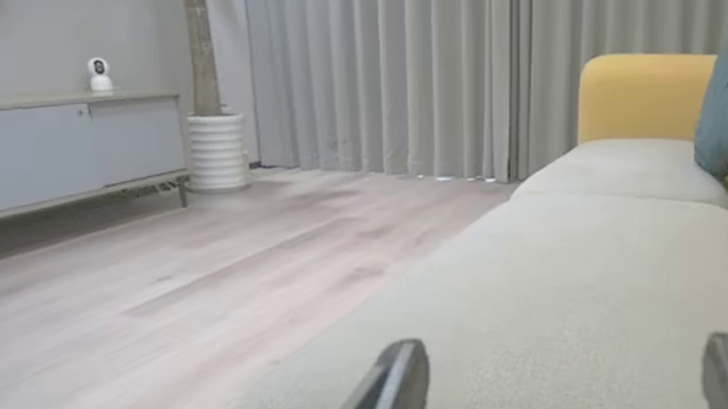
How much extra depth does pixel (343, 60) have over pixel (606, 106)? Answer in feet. 4.6
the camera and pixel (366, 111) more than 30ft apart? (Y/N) N
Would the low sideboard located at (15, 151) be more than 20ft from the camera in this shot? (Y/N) N
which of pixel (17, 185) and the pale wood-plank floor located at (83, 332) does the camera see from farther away pixel (17, 185)
